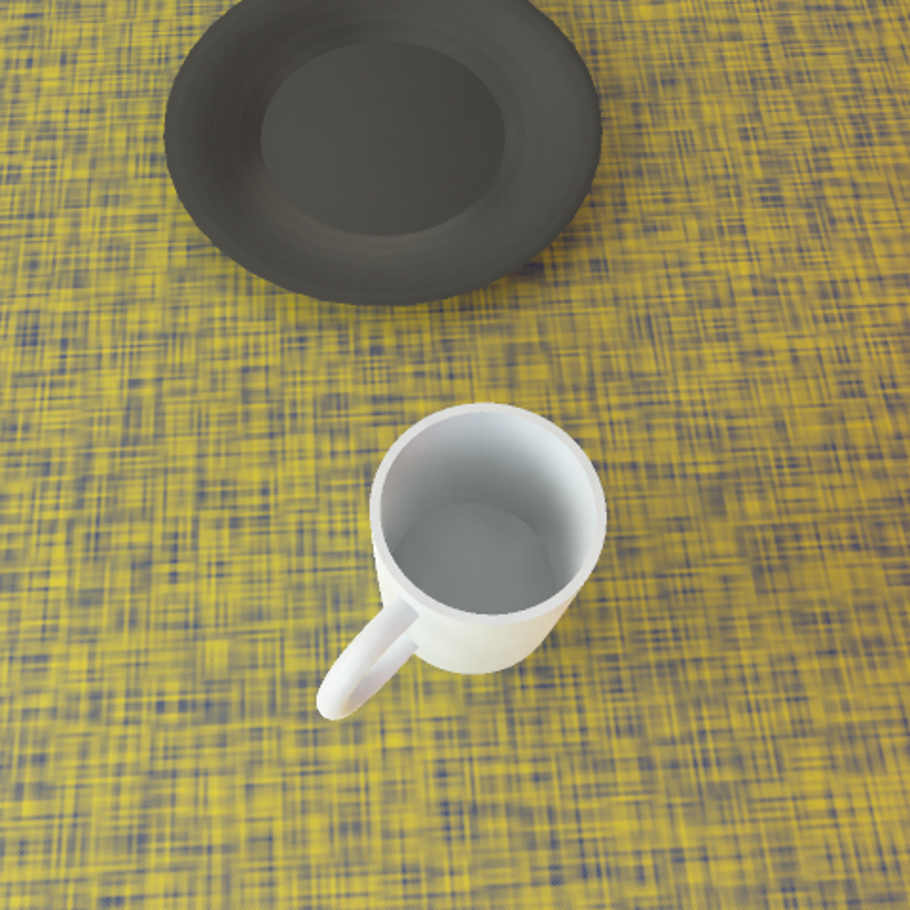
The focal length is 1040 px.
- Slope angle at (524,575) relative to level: 0°
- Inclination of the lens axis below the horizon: 66°
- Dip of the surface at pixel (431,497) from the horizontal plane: 88°
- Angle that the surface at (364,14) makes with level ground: 19°
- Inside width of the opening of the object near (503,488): 6.9 centimeters
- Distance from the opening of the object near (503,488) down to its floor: 8.0 centimeters
